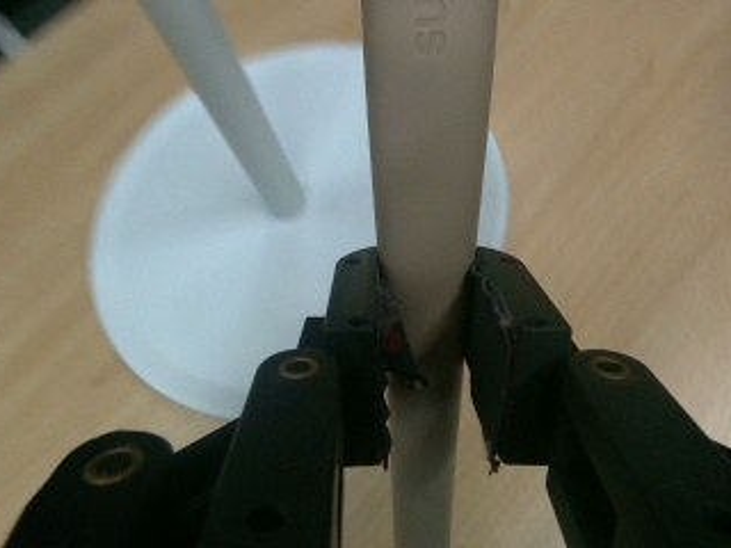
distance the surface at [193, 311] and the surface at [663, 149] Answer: 236 mm
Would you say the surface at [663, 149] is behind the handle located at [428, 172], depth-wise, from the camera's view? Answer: yes
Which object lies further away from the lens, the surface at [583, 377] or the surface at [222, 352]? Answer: the surface at [222, 352]
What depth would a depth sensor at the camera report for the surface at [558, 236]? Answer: 226 mm
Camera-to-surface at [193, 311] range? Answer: 233 mm
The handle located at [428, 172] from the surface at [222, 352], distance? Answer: 167 mm
